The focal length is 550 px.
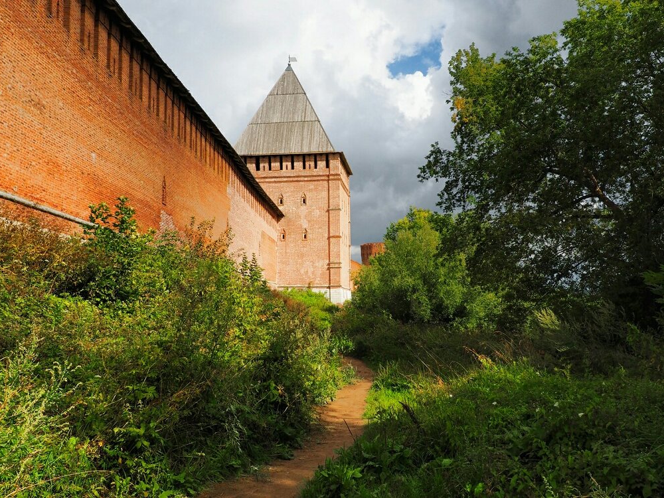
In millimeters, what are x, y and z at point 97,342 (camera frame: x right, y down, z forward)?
(-2309, 925, 5465)

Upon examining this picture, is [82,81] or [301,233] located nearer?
[82,81]

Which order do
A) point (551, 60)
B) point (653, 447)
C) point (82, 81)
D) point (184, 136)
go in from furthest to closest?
point (184, 136), point (551, 60), point (82, 81), point (653, 447)

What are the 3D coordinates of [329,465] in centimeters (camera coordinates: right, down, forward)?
(-2, 191, 485)

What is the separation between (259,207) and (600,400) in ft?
83.2

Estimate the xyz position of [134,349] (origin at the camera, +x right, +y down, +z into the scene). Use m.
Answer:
(-1.92, 0.98, 5.39)

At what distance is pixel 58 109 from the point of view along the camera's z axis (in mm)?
10024

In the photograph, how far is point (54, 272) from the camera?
24.3 ft

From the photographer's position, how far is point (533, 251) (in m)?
13.1

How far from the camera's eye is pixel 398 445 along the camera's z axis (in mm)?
5261

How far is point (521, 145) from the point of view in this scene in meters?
12.2

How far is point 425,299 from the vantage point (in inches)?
768

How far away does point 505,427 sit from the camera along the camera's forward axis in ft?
15.8

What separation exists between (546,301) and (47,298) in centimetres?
1039

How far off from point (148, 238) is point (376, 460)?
5.89 metres

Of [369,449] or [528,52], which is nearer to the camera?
[369,449]

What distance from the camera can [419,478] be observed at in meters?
4.58

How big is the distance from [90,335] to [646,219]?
9.37m

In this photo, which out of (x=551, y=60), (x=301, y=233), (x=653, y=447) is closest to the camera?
(x=653, y=447)

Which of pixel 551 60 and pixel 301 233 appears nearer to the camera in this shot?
pixel 551 60

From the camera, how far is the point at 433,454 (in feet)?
16.7

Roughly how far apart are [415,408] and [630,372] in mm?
2646

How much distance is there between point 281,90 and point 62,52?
3047 centimetres
